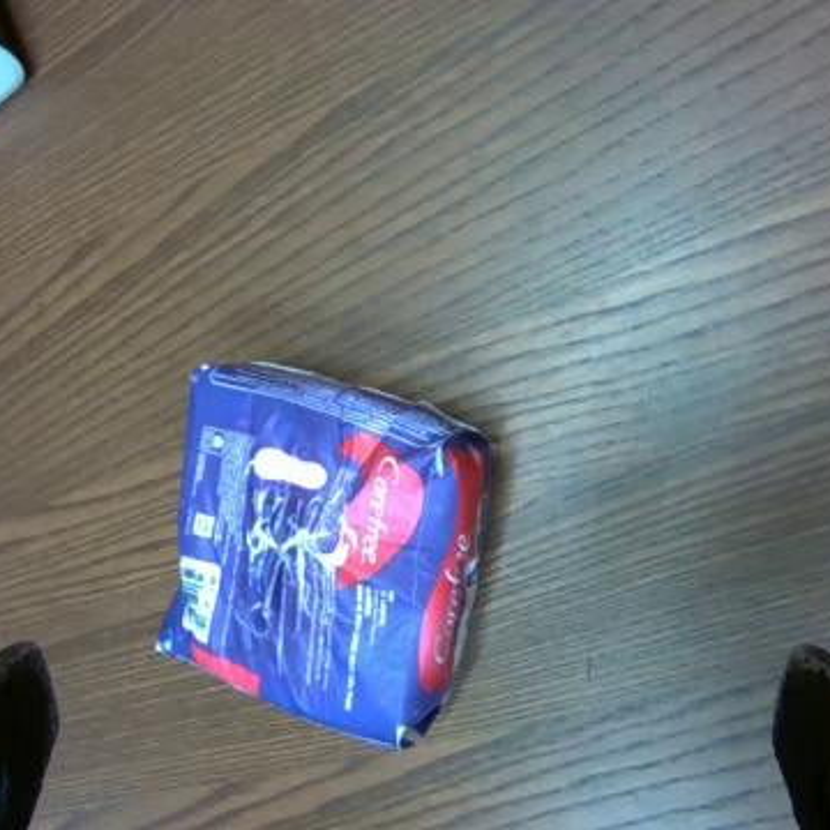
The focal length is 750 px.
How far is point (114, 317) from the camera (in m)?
0.384
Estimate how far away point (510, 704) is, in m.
0.317
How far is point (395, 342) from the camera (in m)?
0.331
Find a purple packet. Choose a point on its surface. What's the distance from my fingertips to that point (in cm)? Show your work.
Where the fingertips would meet: at (409, 687), depth ≈ 9.5 cm
Purple packet: at (333, 471), depth ≈ 27.5 cm
Forward = object depth - fingertip depth = 27.5 - 9.5 = 18.0 cm
Right of the fingertips ≈ -2.8 cm
Down from the fingertips ≈ -1.3 cm
Straight-line distance = sqrt(forward^2 + right^2 + down^2) = sqrt(18.0^2 + (-2.8)^2 + (-1.3)^2) = 18.3 cm
